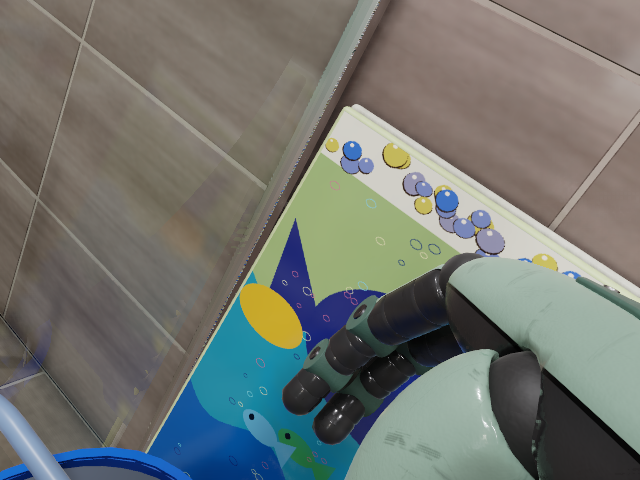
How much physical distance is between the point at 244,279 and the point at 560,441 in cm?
47.6

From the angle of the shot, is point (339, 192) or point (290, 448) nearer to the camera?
point (339, 192)

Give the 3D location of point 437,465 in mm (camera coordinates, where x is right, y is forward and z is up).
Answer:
(17, 72, -32)

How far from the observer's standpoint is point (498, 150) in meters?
0.421

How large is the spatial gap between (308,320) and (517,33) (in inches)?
12.05

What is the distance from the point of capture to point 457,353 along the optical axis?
5.45 inches

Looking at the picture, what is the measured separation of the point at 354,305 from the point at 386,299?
329 millimetres

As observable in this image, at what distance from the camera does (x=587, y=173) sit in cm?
39.0

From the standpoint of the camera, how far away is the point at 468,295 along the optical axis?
9.9 cm

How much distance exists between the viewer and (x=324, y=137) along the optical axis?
0.503 m

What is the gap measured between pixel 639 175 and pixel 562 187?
5.2cm

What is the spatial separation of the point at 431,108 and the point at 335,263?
16.3cm

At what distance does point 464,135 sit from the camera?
0.433m

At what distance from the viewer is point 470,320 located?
3.72 inches

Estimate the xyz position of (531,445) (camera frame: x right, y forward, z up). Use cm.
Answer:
(2.9, 6.9, -2.8)

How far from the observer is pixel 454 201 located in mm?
417

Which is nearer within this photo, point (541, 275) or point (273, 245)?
point (541, 275)

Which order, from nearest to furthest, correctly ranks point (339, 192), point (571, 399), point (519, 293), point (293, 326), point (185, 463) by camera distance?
point (571, 399), point (519, 293), point (339, 192), point (293, 326), point (185, 463)

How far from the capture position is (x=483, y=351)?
0.080 m

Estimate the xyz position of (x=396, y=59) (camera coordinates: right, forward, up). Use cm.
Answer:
(6.9, 45.5, 16.2)

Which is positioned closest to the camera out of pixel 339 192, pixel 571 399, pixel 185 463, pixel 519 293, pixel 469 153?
pixel 571 399

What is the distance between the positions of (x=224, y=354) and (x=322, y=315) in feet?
0.425

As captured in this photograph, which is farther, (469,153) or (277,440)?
(277,440)
